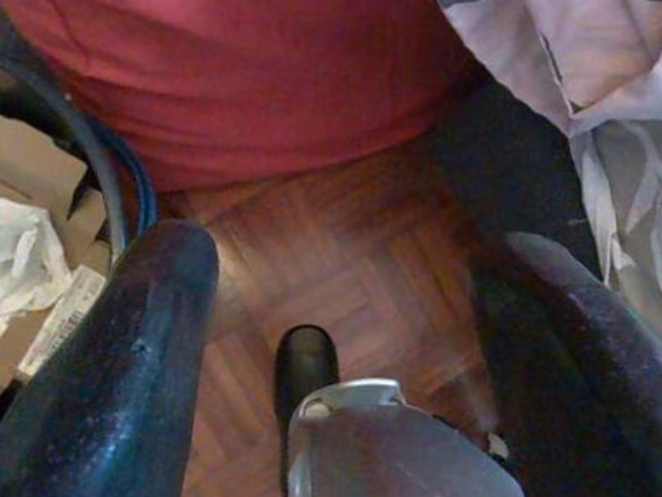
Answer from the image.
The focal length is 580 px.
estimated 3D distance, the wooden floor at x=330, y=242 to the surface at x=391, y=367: 6.3 in
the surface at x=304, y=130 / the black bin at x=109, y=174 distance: 7.3 in
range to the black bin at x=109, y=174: 15.6 in
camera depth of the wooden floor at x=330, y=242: 26.2 in
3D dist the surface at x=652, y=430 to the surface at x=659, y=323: 16.9 in
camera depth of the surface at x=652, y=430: 2.4 in
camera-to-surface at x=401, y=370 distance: 26.3 in
